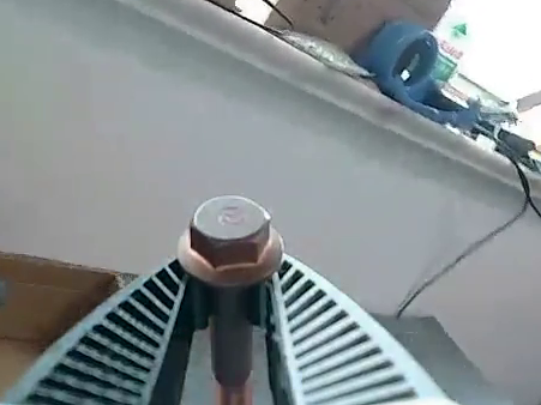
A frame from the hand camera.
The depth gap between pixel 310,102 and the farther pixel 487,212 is 21.5 cm.
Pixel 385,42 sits 53.1 cm from the camera.
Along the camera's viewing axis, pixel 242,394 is 12.9 cm out.
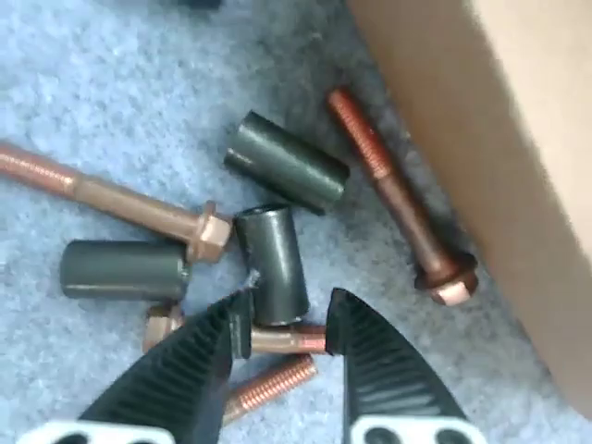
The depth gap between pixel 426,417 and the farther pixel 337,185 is 4.9 cm.
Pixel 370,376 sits 9.0 cm from the camera.
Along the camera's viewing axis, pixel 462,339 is 15.6 cm out.
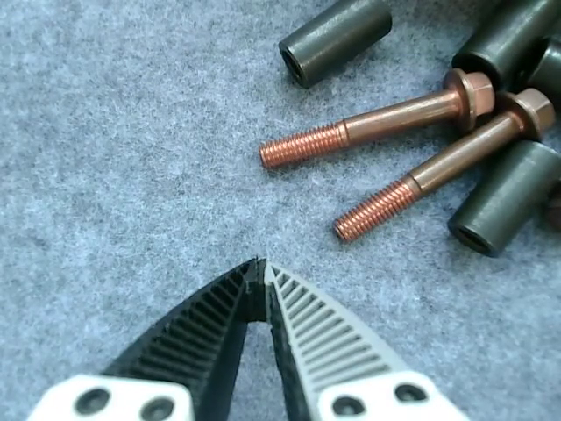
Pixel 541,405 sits 12.5 cm from the camera.
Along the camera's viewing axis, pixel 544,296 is 12.7 cm out.
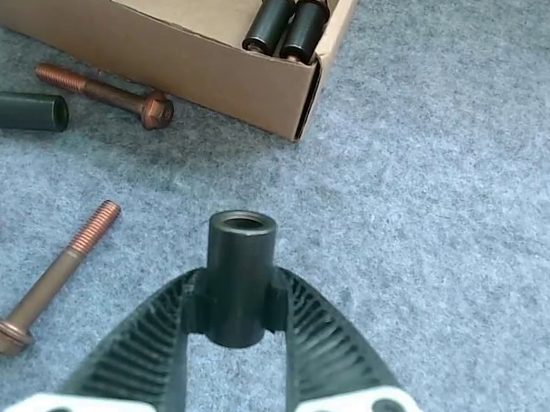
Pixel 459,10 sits 27.1 cm from the camera.
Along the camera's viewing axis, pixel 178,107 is 23.0 cm out.
